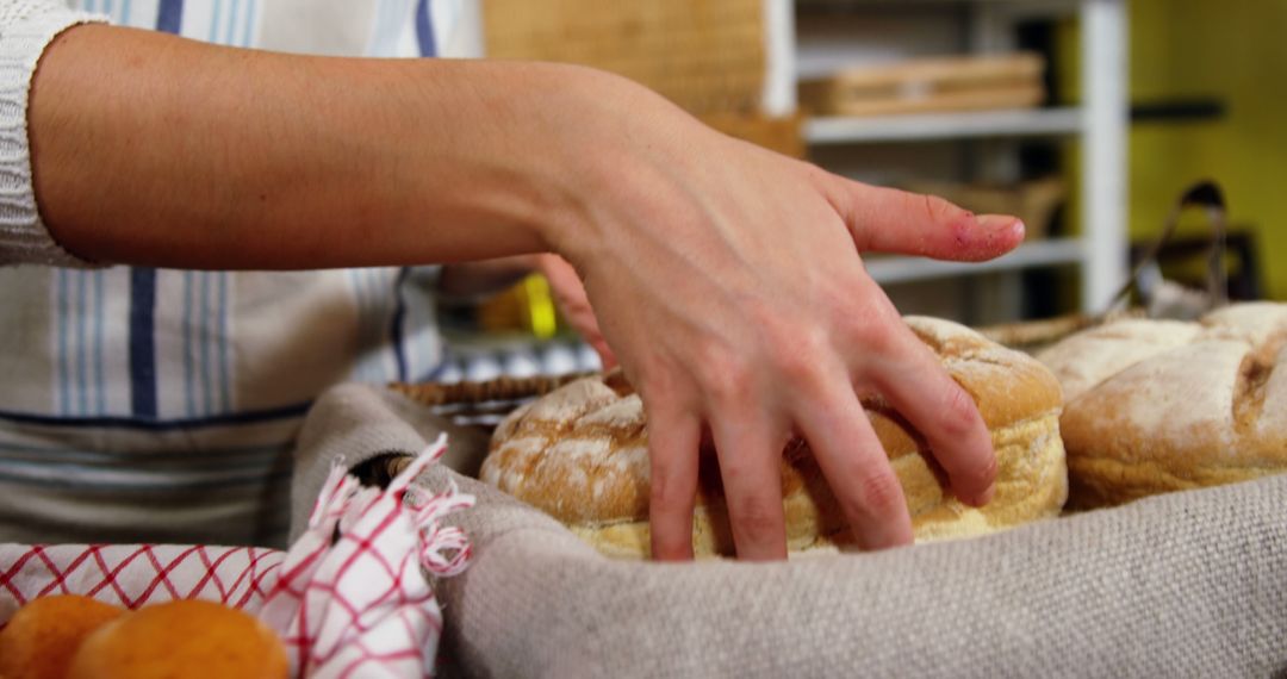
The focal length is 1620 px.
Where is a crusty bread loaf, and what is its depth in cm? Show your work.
Location: (610, 456)
Opposite edges: (482, 478), (1058, 441)
Size in the image = √((1058 - 482)² + (478 - 441)²) = 577 px
Real size ≈ 23.0 cm
Depth = focal length · real size / size in the image = 1620 · 23.0 / 577 = 64.6 cm
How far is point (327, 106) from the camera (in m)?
0.583
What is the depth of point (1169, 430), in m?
0.674
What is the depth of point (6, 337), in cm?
88.1
